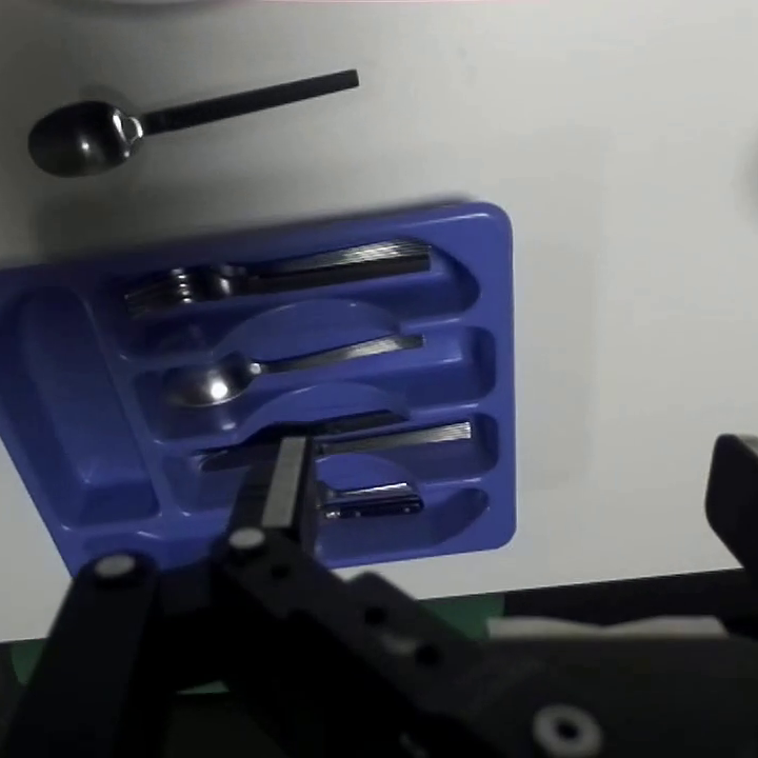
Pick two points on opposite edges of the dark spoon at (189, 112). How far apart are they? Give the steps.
Physical size ≈ 19.1 cm
Opposite edges: (30, 152), (355, 71)
Size in pixels = √((355 - 30)² + (152 - 71)²) = 335 px
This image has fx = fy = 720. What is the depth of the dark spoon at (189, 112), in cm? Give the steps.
Distance = focal length × physical size / size in pixels = 720 × 19.1 / 335 = 41.1 cm
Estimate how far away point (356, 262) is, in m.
0.467
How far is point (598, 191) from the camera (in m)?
0.460
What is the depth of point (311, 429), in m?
0.534
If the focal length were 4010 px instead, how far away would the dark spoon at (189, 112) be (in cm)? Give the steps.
Distance = focal length × physical size / size in pixels = 4010 × 19.1 / 335 = 228.6 cm
